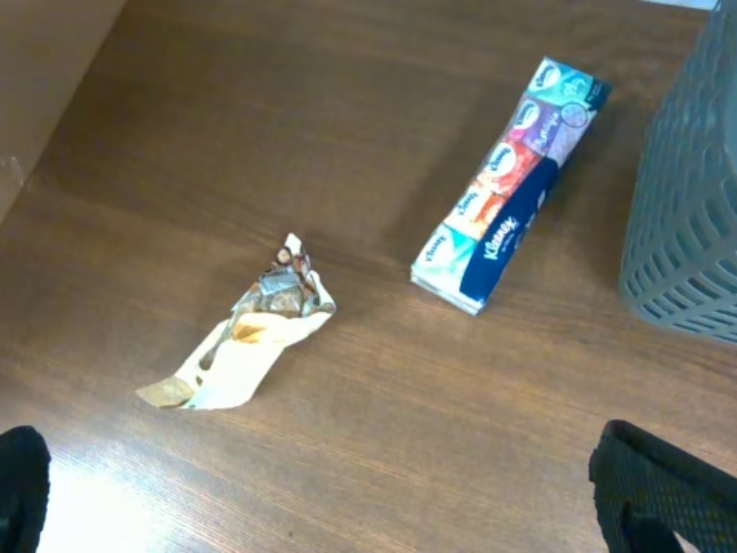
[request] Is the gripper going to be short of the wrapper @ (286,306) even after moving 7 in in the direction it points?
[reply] Yes
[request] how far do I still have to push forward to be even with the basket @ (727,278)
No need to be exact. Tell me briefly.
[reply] 8 in along the approach axis.
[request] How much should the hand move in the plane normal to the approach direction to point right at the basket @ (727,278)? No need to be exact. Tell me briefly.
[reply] Go 9 in to the right and 2 in down.
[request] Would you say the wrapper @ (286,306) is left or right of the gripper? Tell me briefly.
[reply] From what I can see, left.
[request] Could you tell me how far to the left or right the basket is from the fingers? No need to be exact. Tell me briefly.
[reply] It comes to 9 in to the right.
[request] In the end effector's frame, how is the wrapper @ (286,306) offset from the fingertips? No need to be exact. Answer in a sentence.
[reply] Shift 2 in to the left, 6 in down and 13 in forward.
